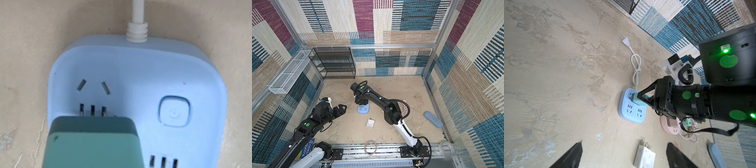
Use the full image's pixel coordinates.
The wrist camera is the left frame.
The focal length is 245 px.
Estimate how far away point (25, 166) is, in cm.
20.4
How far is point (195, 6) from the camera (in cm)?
14.2
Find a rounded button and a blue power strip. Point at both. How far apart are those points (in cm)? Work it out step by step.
Rounded button: pixel (174, 111), depth ≈ 12.7 cm
Blue power strip: pixel (195, 72), depth ≈ 12.2 cm
Difference in the image plane ≈ 2.1 cm
Depth difference = 12.7 − 12.2 = 0.5 cm
Total distance = √(difference in the image plane² + depth difference²) = √(2.1² + 0.5²) = 2.2 cm
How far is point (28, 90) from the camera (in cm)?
18.3
